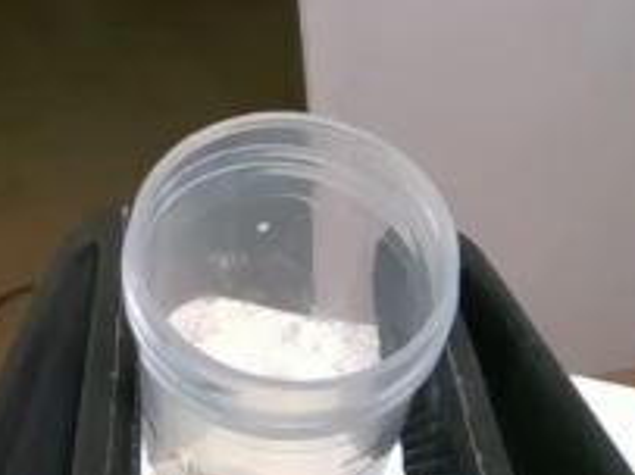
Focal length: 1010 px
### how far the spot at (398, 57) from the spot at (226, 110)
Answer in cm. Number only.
101.6

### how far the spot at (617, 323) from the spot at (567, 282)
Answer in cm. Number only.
9.9

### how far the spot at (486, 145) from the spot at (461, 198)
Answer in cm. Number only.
6.6

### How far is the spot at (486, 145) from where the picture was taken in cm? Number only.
103.6

